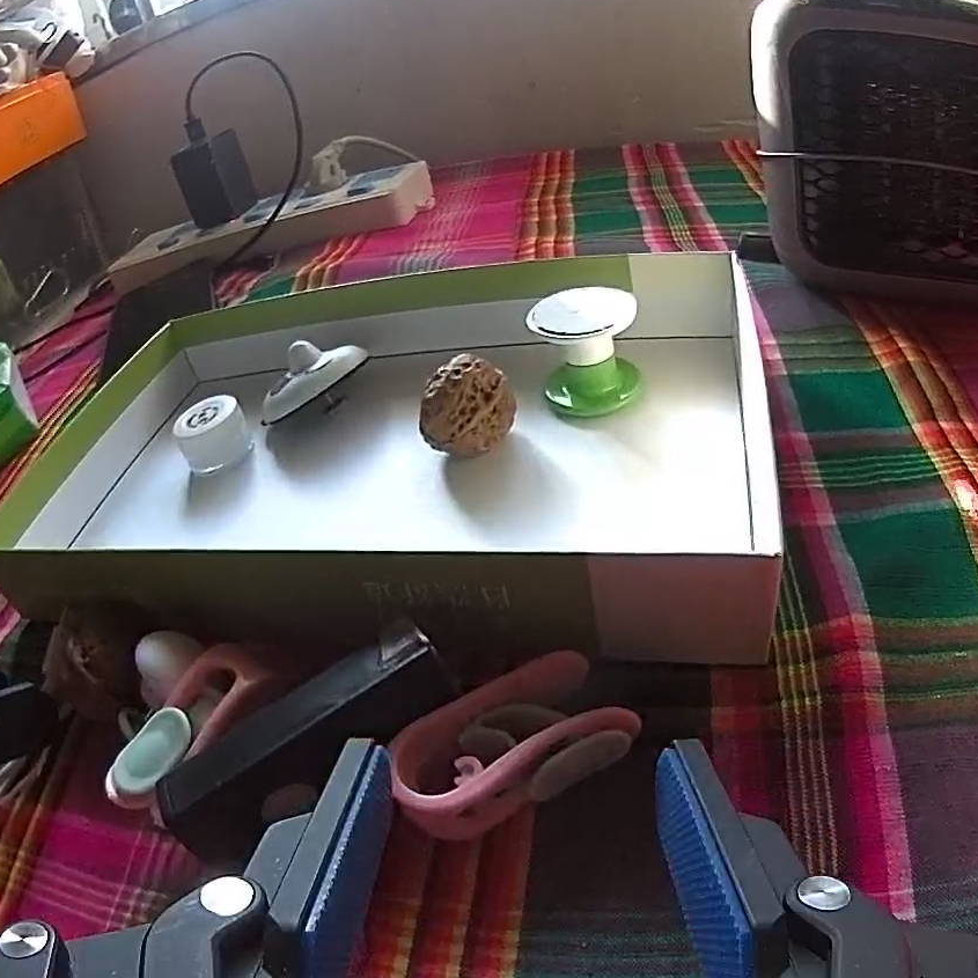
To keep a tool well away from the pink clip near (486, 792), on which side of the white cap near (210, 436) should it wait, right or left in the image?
left

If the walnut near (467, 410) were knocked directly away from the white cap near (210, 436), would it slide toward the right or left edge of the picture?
right

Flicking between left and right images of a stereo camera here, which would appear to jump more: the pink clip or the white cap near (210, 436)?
the pink clip

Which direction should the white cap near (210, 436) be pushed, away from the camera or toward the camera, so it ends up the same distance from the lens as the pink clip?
toward the camera

